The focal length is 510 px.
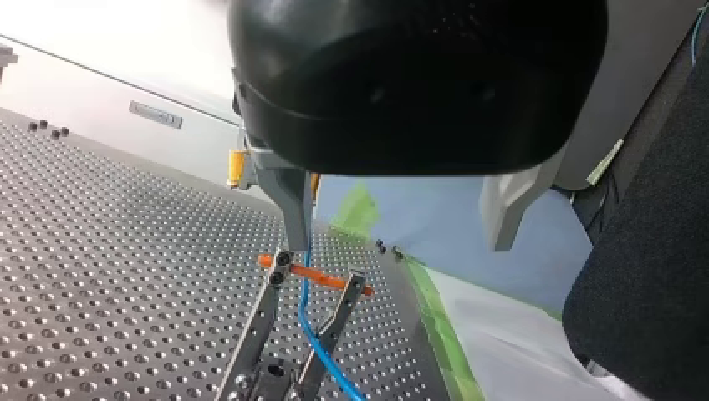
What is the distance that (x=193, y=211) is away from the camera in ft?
2.108

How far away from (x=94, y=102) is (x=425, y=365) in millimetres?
1059

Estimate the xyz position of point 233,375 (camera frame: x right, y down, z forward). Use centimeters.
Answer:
(-4.3, 5.4, 17.2)

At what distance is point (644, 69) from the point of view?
1180 millimetres

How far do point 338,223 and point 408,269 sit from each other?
144 mm

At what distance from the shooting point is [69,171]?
608mm

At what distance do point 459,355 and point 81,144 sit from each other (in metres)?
0.585

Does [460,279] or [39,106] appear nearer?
[460,279]

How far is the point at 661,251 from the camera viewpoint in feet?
2.435

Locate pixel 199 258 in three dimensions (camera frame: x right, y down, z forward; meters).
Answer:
(-0.166, 0.044, 0.528)

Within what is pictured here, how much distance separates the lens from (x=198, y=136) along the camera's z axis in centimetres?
122.2

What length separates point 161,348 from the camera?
0.366 m

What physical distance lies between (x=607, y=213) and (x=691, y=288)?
0.523 metres

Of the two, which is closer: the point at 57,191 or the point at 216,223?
the point at 57,191

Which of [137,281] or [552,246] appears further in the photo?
[552,246]

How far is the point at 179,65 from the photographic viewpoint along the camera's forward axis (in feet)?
3.947

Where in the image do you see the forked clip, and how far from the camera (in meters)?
(270,301), 0.165 meters

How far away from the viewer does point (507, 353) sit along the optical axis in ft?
2.104
